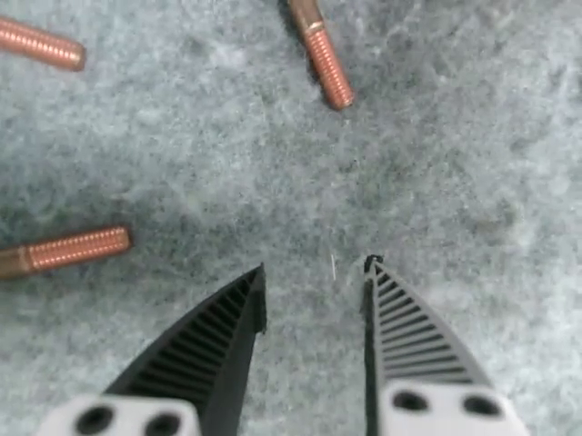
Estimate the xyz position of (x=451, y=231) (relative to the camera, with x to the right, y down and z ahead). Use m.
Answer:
(0.062, 0.005, 0.159)

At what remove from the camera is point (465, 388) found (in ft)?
0.249

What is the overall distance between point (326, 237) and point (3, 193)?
0.345 ft

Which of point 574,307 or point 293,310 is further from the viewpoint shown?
point 574,307

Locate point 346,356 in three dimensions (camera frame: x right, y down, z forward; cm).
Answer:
(2.0, 4.9, 14.7)

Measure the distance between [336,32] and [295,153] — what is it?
4.9 centimetres

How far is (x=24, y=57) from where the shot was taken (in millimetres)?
130

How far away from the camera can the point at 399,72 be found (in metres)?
0.160

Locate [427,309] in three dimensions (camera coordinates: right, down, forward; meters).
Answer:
(0.034, 0.023, 0.102)

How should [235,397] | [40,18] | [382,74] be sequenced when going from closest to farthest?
1. [235,397]
2. [40,18]
3. [382,74]

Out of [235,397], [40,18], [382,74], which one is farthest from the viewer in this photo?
[382,74]

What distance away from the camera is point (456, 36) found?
0.546 ft

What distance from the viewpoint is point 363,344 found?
0.486ft

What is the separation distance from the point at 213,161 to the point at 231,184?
0.010 metres

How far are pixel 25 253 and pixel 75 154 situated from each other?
3.4cm

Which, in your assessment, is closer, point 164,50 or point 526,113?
point 164,50

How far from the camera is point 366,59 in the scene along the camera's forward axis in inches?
6.18

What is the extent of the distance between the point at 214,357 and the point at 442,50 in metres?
0.145

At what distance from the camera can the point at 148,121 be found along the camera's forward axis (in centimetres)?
13.8

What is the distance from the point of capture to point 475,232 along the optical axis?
6.36 inches

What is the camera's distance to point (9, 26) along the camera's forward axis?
12.4cm

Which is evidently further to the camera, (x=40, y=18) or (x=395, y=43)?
(x=395, y=43)

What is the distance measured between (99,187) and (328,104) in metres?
0.085
